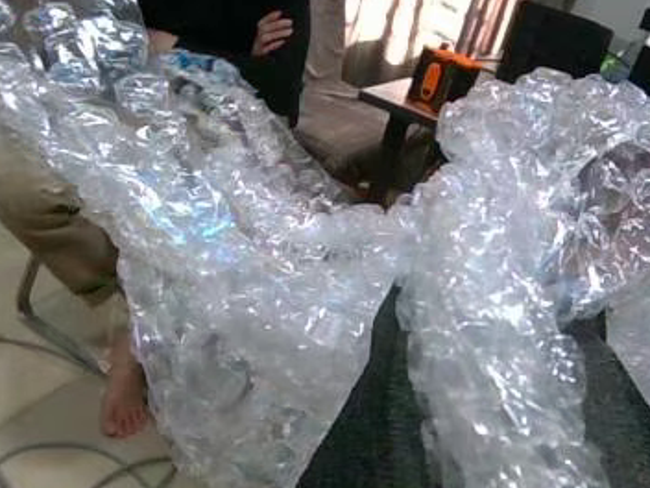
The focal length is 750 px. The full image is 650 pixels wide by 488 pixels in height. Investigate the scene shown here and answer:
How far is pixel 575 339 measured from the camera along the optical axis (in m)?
0.076

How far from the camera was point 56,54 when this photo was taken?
5.47 inches

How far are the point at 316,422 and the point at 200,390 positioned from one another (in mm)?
22

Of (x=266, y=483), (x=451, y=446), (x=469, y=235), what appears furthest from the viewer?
(x=266, y=483)

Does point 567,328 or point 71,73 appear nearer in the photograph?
point 567,328

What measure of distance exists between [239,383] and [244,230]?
0.026 metres

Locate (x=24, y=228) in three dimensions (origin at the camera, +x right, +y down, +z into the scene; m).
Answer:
(-0.455, -0.023, 1.220)

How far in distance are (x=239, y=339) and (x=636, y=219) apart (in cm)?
6.2

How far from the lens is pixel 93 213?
0.443 ft

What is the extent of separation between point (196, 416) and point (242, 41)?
1263 millimetres

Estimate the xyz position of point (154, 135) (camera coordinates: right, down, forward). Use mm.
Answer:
(-30, -19, 138)

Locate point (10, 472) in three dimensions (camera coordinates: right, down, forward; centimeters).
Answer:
(-47.0, 34.5, 119.9)

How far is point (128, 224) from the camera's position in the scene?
0.429ft

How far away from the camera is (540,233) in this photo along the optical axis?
3.35 inches

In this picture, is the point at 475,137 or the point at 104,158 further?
the point at 104,158

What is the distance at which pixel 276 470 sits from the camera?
0.124 metres

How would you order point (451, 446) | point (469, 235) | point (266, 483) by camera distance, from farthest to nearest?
1. point (266, 483)
2. point (469, 235)
3. point (451, 446)

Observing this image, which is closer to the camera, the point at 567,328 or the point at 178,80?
the point at 567,328

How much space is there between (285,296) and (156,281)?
0.024 metres

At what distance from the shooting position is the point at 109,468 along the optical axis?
1.253 m

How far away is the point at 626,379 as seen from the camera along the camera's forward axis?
0.230 feet

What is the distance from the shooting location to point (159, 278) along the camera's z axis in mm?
129

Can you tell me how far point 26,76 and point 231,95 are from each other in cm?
3.5
